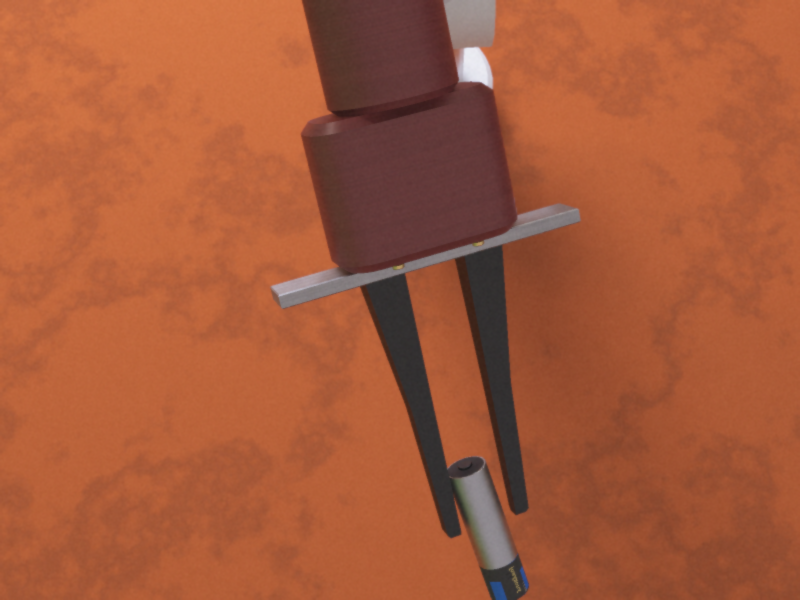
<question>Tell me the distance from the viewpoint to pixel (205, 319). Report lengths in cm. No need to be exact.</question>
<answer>It's 81 cm away.</answer>
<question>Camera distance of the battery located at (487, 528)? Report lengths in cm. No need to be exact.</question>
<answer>Somewhere near 47 cm.</answer>
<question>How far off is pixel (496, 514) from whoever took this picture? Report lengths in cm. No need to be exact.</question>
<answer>Around 47 cm.</answer>
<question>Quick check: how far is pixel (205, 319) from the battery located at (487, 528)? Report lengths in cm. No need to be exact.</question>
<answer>Looks like 39 cm.</answer>
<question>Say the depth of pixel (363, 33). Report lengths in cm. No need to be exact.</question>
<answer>Depth: 40 cm.</answer>
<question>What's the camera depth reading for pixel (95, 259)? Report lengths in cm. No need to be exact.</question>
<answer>Depth: 83 cm.</answer>
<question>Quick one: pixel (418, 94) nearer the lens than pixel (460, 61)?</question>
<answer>Yes</answer>
